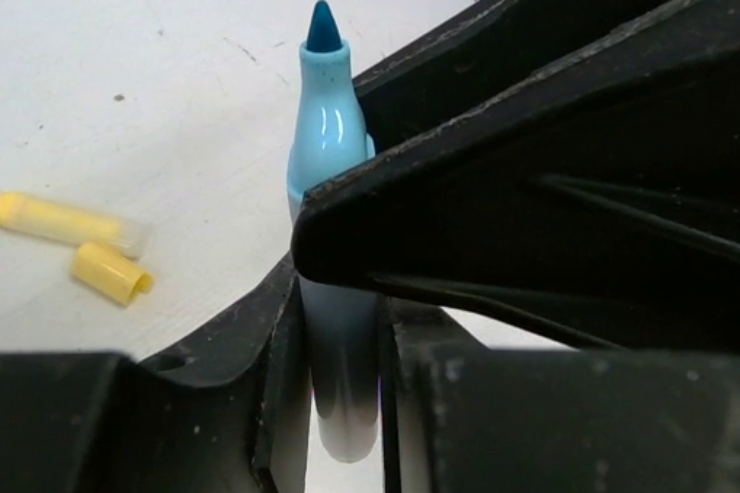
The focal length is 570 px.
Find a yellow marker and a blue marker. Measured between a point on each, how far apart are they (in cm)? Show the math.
Yellow marker: at (23, 213), depth ≈ 33.5 cm
Blue marker: at (333, 143), depth ≈ 8.9 cm
Offset in the image plane ≈ 20.0 cm
Depth offset = 33.5 − 8.9 = 24.6 cm
Straight-line distance = √(offset in the image plane² + depth offset²) = √(20.0² + 24.6²) = 31.7 cm
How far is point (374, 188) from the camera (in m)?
0.079
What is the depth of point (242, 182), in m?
0.410
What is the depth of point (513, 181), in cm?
7.6
